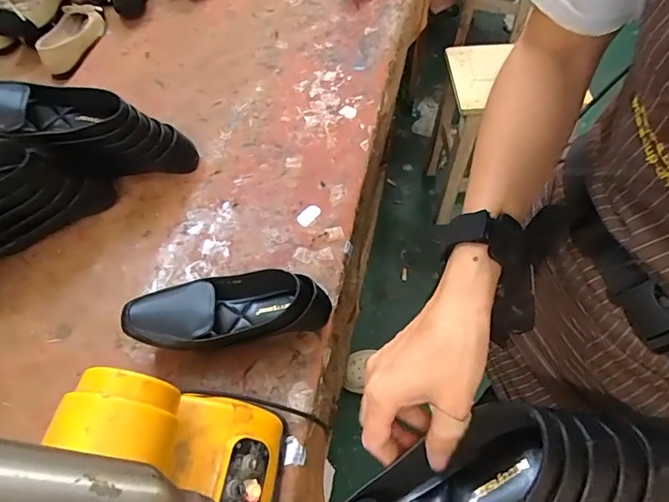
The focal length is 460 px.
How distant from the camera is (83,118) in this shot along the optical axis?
667 mm

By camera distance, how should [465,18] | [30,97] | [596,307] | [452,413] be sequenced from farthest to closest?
[465,18] → [30,97] → [596,307] → [452,413]

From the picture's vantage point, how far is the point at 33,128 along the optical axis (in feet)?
2.091

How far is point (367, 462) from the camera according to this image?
3.844ft

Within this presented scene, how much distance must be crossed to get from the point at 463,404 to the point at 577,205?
8.30 inches

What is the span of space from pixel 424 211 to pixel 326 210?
86.2cm

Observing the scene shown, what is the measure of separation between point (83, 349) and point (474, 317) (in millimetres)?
557

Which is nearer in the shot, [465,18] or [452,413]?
[452,413]

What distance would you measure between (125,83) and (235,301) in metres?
0.541

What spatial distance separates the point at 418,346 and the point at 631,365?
20.6 centimetres

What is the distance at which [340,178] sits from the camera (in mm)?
765

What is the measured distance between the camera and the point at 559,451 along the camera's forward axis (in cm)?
28.2

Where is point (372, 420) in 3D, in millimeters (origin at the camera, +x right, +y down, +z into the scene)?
(25, 112, 307)

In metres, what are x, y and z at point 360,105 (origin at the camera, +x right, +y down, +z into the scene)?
(0.047, -0.267, 0.848)

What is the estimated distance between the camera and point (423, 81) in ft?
5.791

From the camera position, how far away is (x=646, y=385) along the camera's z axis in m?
0.377

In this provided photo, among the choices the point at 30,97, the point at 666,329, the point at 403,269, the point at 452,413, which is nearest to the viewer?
the point at 452,413

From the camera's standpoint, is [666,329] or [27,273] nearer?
[666,329]

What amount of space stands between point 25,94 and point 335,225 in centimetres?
46.4

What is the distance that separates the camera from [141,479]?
0.232 meters

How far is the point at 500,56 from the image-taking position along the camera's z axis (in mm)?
1201

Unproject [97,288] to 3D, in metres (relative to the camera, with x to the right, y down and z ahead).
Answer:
(-0.343, 0.054, 0.671)

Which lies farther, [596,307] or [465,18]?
[465,18]
